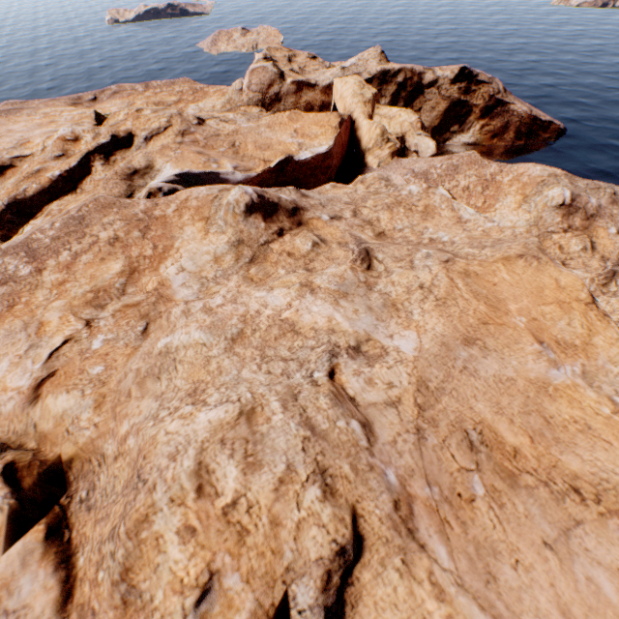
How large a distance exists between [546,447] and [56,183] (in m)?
40.4

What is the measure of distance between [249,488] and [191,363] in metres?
6.90

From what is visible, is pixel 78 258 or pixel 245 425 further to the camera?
pixel 78 258

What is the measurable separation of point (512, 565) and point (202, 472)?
9.91 meters

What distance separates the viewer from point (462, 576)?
8.91m

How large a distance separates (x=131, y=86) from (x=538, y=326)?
221 ft

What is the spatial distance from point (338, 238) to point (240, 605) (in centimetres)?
1906

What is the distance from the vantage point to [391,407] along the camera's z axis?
12.5 m

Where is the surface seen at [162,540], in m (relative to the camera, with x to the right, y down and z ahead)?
(-4.27, 6.72, 9.02)

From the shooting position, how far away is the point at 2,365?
1523cm

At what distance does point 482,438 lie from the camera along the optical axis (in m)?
12.2

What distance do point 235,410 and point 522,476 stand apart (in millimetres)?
10912

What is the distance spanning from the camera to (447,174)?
31641mm

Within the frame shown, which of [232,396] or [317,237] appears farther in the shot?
[317,237]

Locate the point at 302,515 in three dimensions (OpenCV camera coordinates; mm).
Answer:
(-220, 6271, 9398)

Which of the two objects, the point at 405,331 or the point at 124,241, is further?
the point at 124,241

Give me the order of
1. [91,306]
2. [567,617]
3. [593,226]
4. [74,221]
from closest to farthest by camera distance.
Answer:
[567,617]
[91,306]
[74,221]
[593,226]

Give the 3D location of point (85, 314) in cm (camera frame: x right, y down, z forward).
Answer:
(-1249, 30, 1727)

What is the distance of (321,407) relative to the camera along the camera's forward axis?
38.0 ft

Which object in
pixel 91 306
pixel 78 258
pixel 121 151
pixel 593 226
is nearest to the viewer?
pixel 91 306

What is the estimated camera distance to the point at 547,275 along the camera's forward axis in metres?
15.9

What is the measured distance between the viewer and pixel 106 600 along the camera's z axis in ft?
29.5

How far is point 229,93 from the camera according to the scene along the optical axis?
51094 mm
